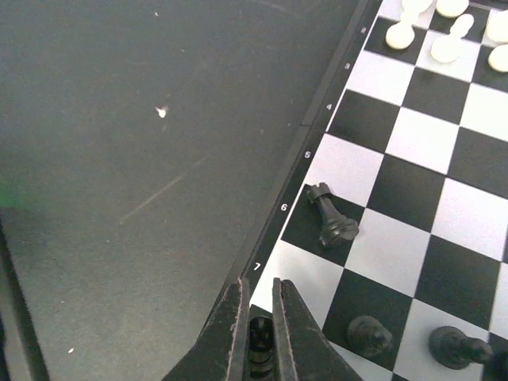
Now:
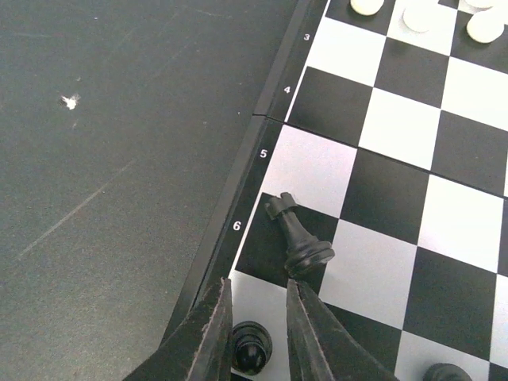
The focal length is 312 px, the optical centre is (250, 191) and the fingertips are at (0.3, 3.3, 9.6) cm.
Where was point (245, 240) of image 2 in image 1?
[290, 218]
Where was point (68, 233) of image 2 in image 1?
[155, 207]
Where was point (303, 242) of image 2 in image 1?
[334, 218]
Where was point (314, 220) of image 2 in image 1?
[345, 207]
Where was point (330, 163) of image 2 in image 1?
[361, 165]
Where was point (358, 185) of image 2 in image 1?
[383, 183]
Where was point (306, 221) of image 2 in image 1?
[339, 207]
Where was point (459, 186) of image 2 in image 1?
[471, 189]
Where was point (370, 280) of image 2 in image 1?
[388, 256]
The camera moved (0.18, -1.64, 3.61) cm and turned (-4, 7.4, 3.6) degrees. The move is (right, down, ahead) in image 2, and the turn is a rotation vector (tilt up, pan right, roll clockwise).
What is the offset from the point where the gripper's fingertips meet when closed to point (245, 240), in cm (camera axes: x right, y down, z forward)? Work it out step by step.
Same point in image 1: (290, 218)
Lens distortion: small
Without the rotation = (290, 218) rotated by (4, -7.4, -3.6) degrees = (250, 195)
Disparity in y = 195 - 240 = -45 px
Pixels from centre = 195 - 191 = 4 px
Depth = (focal length * move down - pixels from centre * move ahead) / disparity = (312 * (-1.64) - 4 * 3.61) / (-45) = (-511.68 - 14.44) / (-45) = -526.12 / (-45) = 11.7 cm
Right of the camera = (x - centre x) * depth / focal length = (245 - 250) * 11.7 / 312 = -0.2 cm
Down from the camera = (y - centre y) * depth / focal length = (240 - 191) * 11.7 / 312 = 1.8 cm
Offset = (right, down, depth) - fingertips = (-0.2, 1.8, 11.7) - (0.3, 3.3, 9.6) = (-0.5, -1.5, 2.1) cm
Would the fingertips close on that exact spot? no
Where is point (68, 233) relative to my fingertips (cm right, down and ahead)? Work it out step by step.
Same point in image 1: (155, 207)
Lens distortion: small
Without the rotation = (155, 207) rotated by (4, -7.4, -3.6) degrees = (110, 193)
Disparity in x = 110 - 68 = 42 px
Pixels from centre = 110 - 250 = -140 px
Depth = (focal length * move right - pixels from centre * move ahead) / disparity = (312 * 0.18 - (-140) * 3.61) / 42 = (56.16 - (-505.4)) / 42 = 561.56 / 42 = 13.4 cm
Right of the camera = (x - centre x) * depth / focal length = (68 - 250) * 13.4 / 312 = -7.8 cm
Down from the camera = (y - centre y) * depth / focal length = (233 - 191) * 13.4 / 312 = 1.8 cm
Offset = (right, down, depth) - fingertips = (-7.8, 1.8, 13.4) - (0.3, 3.3, 9.6) = (-8.1, -1.5, 3.8) cm
Would the fingertips close on that exact spot? no
